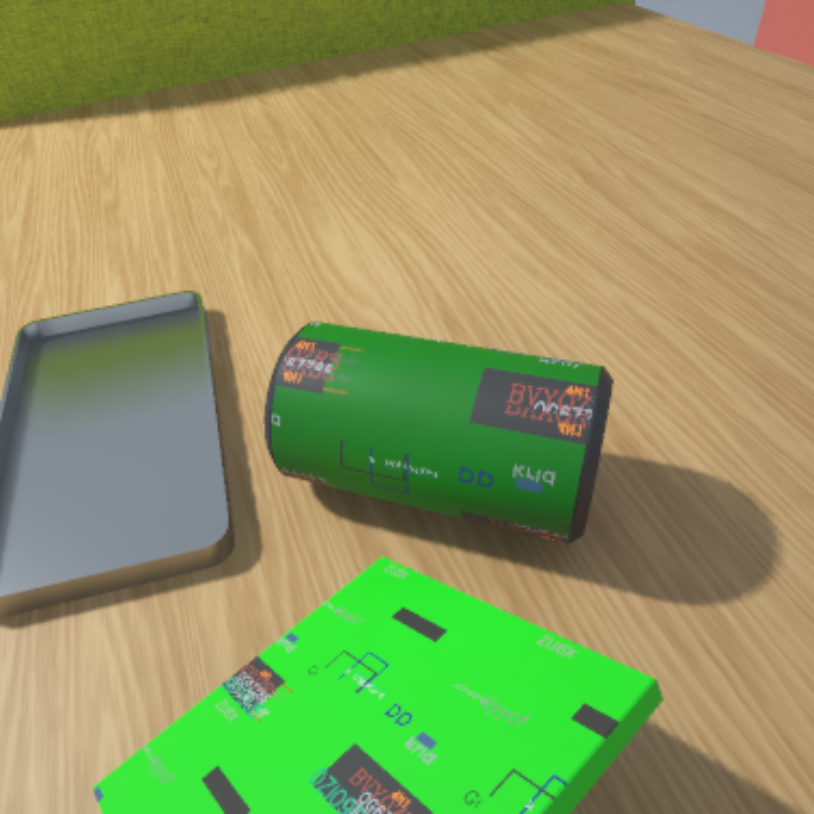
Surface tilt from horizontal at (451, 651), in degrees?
27
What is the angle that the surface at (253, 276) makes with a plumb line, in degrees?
90
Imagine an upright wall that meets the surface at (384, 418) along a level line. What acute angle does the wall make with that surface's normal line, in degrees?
47
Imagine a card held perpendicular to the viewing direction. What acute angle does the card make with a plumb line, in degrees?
43
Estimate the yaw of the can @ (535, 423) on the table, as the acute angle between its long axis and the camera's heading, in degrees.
70
